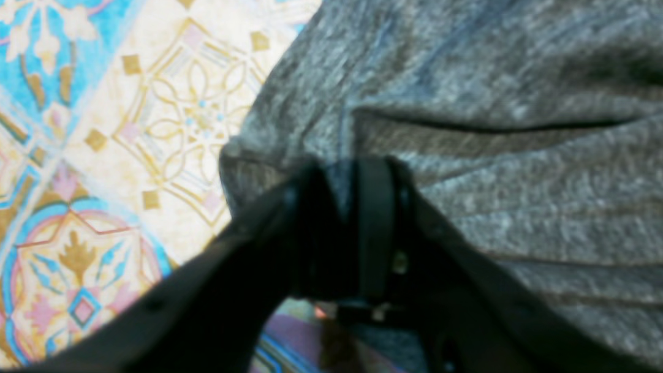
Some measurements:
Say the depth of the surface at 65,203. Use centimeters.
15 centimeters
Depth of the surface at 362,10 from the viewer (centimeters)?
11 centimeters
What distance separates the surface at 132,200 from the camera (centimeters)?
14 centimeters
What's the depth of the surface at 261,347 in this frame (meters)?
0.13 meters
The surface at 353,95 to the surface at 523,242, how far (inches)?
3 inches
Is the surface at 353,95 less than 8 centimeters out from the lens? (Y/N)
N
